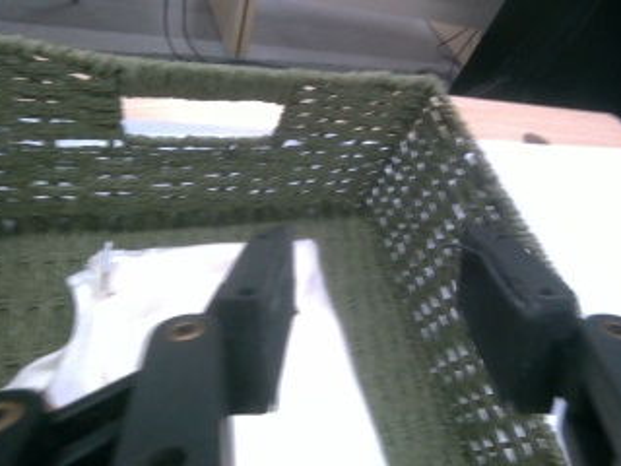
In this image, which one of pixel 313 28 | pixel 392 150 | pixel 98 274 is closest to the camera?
pixel 98 274

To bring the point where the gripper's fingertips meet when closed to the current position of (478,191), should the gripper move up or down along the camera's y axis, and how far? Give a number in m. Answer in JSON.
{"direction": "up", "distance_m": 0.029}

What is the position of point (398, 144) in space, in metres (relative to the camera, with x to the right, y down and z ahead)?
(0.058, -0.058, 0.274)

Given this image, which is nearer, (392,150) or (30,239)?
(30,239)

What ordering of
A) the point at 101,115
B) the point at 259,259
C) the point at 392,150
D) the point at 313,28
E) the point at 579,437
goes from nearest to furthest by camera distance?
the point at 579,437 < the point at 259,259 < the point at 101,115 < the point at 392,150 < the point at 313,28

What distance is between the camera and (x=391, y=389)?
0.244 m

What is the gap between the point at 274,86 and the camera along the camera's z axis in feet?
0.707

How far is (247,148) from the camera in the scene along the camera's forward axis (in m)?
0.247

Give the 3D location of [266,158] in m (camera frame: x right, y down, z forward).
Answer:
(-0.026, -0.045, 0.254)

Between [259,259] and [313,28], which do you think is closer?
[259,259]

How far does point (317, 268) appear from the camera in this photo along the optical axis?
0.276m

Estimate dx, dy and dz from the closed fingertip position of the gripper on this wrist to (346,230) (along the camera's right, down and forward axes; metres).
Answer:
(0.010, -0.010, 0.191)

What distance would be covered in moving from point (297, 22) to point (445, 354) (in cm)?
179.0

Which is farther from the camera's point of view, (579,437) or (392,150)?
(392,150)

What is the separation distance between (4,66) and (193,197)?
0.105 m

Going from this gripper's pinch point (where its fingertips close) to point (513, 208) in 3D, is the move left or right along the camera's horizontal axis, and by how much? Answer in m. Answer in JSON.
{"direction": "right", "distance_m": 0.079}

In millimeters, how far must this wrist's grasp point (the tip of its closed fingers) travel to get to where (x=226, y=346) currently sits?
50

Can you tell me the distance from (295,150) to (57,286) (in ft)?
0.488

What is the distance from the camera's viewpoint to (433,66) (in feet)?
6.214

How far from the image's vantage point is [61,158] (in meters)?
0.214

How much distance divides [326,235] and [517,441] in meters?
0.165

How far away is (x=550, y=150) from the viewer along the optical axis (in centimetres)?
47.7

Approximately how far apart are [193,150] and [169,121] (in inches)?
4.89

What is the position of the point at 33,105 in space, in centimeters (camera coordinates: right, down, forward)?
(-12.1, -5.6, 19.2)

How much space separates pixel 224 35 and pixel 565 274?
148.8 cm

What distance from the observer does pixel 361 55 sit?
1.761 metres

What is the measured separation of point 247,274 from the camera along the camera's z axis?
8.5cm
